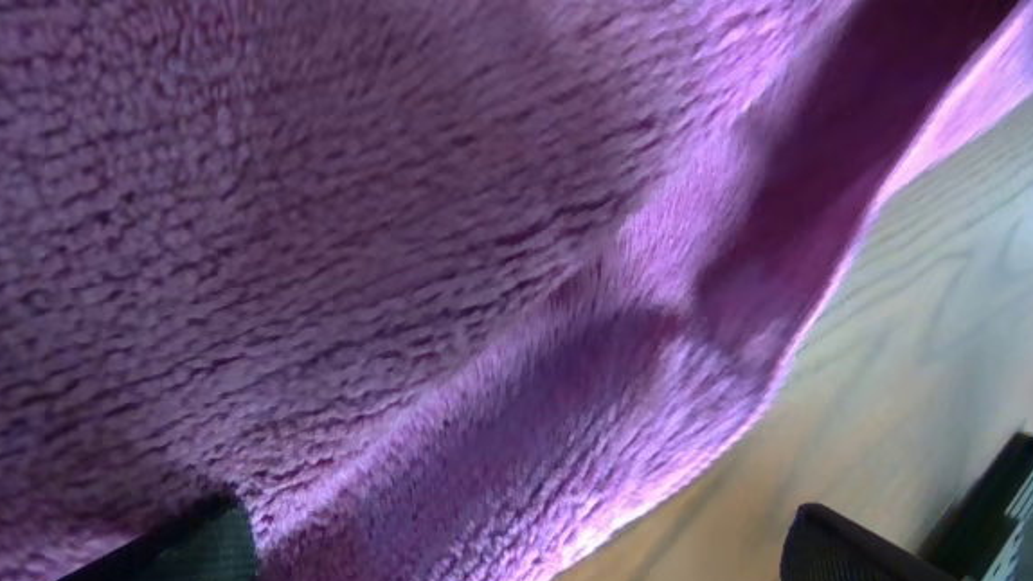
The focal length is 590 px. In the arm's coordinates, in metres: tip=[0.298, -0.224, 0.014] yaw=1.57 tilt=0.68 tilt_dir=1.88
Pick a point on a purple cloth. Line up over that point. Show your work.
Purple cloth: pixel (387, 258)
Spot straight below the gripper: (424, 467)
Gap right in the picture ≈ -0.005 m
Gap up in the picture ≈ 0.042 m
Picture right, in the arm's axes = (cos(yaw), sin(yaw)) = (cos(1.57), sin(1.57)) = (0.001, 1.000)
Picture up, in the arm's axes = (-sin(yaw), cos(yaw)) = (-1.000, 0.001)
Move = gap right × picture right + gap up × picture up = -0.005 × (0.001, 1.000) + 0.042 × (-1.000, 0.001) = (-0.042, -0.005) m
Target = tip + move = (0.298, -0.224) + (-0.042, -0.005) = (0.256, -0.229) m
Length of the move = √((-0.042)² + (-0.005)²) = 0.042 m
Already lined up (within 0.02 m)? 0.042 ≥ 0.02, so no
